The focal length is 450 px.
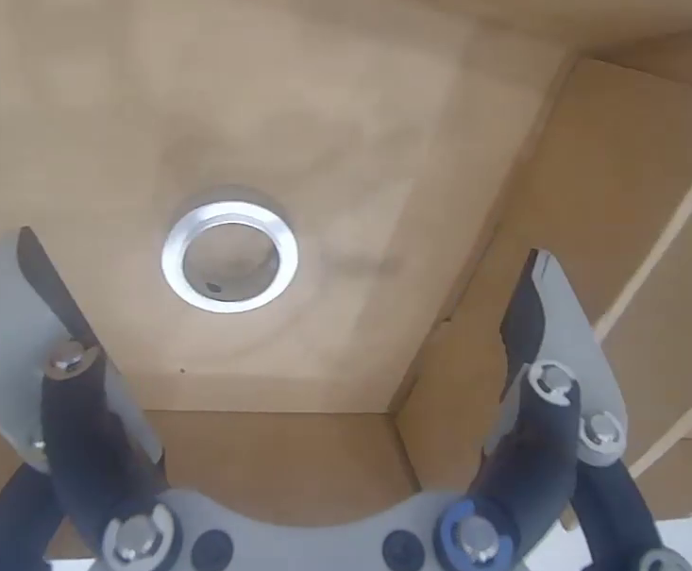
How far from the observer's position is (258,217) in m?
0.165

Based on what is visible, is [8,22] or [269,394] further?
[269,394]

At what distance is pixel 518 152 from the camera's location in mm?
187

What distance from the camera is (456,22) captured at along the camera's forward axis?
0.491 feet

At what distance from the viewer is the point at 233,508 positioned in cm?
20.2

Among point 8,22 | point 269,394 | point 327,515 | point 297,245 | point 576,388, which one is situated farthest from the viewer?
point 269,394

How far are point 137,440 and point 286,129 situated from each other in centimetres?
11.6

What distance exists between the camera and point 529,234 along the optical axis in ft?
0.613

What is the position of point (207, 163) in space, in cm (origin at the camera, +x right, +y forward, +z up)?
(-5.0, 15.8, 4.4)

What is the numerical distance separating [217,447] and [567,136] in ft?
0.666

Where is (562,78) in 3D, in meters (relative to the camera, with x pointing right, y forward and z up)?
(0.084, 0.171, 0.080)

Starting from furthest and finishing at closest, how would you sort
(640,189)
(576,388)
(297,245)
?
1. (297,245)
2. (640,189)
3. (576,388)

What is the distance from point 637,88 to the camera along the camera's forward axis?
0.144 m

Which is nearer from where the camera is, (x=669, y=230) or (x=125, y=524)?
(x=125, y=524)

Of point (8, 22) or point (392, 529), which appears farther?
point (8, 22)

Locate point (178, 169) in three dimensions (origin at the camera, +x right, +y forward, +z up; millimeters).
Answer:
(-60, 156, 42)

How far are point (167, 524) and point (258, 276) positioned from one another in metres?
0.133

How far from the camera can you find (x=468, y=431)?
210mm

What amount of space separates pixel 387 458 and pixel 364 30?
204 millimetres

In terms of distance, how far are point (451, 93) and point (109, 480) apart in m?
0.159

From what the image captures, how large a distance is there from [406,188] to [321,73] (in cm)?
5.9

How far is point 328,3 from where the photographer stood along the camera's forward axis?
0.447ft

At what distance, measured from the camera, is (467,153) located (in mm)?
182
